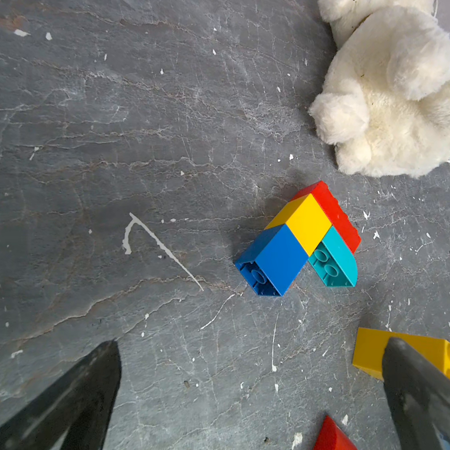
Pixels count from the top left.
To tow the long red brick located at (335, 212) toward the nearer side edge of the picture, do you pull it left?

no

With pixel x increasing to the right, is the long red brick located at (335, 212)'s x-coordinate minus the image centre's x negative or positive?

positive

